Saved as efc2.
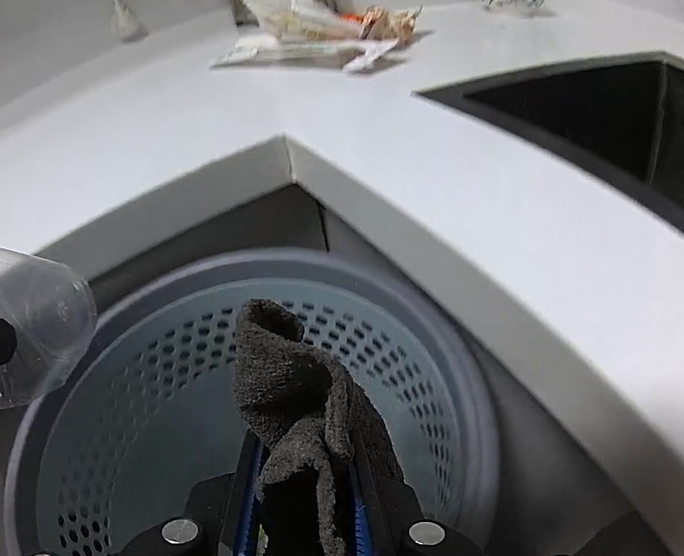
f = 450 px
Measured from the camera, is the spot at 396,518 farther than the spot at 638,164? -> No.
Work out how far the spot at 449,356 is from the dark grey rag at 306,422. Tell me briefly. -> That's roughly 12.3 centimetres.
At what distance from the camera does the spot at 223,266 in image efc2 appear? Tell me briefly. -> Approximately 28.9 centimetres.
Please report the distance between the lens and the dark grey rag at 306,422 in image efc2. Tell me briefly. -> About 10.2 centimetres from the camera.
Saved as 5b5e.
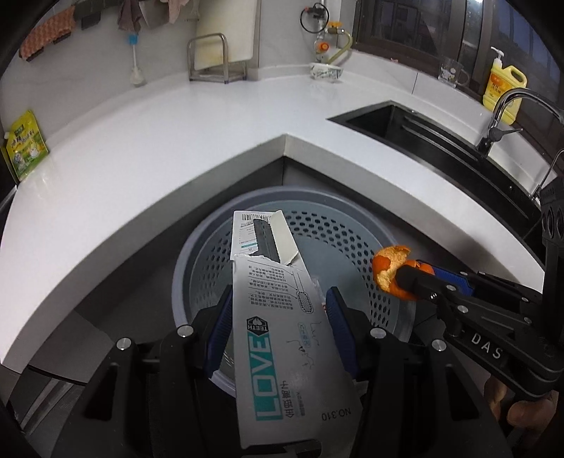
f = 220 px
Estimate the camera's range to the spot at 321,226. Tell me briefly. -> 32.4 centimetres, roughly.
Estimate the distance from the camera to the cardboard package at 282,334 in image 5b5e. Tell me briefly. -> Somewhere near 9.5 centimetres.
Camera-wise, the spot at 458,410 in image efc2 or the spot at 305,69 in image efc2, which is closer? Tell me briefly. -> The spot at 458,410 in image efc2 is closest.
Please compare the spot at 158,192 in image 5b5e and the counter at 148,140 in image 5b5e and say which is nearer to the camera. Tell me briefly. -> The nearer one is the spot at 158,192 in image 5b5e.
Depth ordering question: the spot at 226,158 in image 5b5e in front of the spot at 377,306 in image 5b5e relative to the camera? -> Yes.
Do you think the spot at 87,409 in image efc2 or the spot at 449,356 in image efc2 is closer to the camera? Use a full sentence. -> The closer one is the spot at 449,356 in image efc2.
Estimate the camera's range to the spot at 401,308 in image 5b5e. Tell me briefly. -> Roughly 20.9 centimetres from the viewpoint.
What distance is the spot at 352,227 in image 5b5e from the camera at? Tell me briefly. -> The depth is 29.2 centimetres.
